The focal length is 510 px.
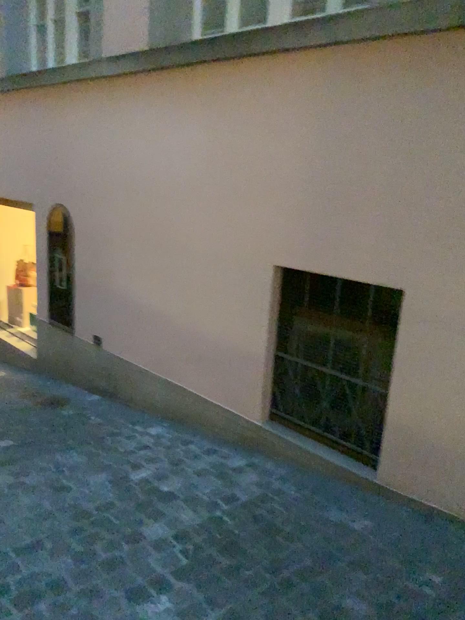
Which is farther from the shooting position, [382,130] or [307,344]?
[307,344]

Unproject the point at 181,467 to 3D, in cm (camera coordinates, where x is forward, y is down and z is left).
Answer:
(284, 91, 28)

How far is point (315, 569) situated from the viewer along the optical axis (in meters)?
1.96

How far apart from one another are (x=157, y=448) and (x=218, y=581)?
126cm

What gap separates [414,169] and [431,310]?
0.61 m

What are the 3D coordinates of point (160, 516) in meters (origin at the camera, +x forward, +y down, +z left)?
(2.37, 0.98, 0.33)

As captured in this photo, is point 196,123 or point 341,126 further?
point 196,123

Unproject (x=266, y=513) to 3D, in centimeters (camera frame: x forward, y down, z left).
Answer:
(237, 97, -16)

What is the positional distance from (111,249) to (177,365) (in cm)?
106

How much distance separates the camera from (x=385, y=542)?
2123 mm

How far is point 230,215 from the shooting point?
2.98 meters

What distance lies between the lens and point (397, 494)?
8.05ft

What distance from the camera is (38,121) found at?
4.42 m

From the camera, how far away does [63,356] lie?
462 centimetres

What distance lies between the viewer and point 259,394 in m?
3.00

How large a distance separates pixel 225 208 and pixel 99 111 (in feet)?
4.93

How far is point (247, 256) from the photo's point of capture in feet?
9.63

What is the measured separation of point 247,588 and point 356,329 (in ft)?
4.39

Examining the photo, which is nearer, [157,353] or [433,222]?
[433,222]

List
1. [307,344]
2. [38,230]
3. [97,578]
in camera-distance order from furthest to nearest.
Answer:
[38,230] > [307,344] > [97,578]

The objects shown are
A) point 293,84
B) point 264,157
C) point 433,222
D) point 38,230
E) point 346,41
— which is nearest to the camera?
point 433,222

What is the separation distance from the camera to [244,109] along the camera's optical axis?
2.82 m

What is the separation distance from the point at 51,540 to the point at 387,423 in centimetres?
160
